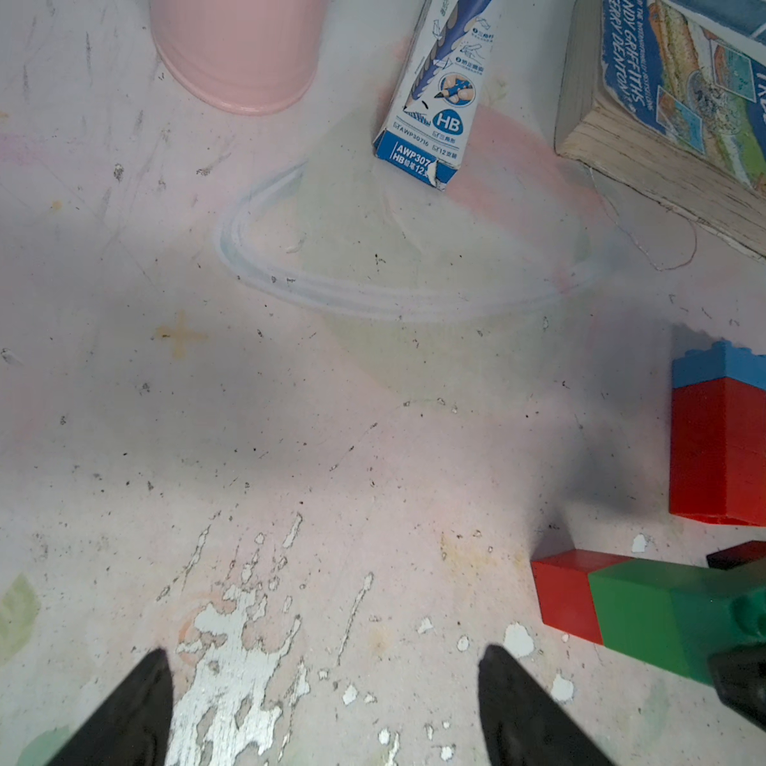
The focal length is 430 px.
Operator: If the gripper and the pink pen cup located at (239, 49) were listed in the camera's left-to-right order, would the pink pen cup located at (239, 49) come last?
Robot: no
Operator: From the camera's viewpoint, should the book located at (677, 115) be moved left or right to close the sideways gap to the pink pen cup located at (239, 49)?
Robot: left
Operator: If one sentence says the book located at (677, 115) is not left of centre and another says the book located at (677, 115) is not right of centre, which sentence is correct, the first or the second?
Robot: the first
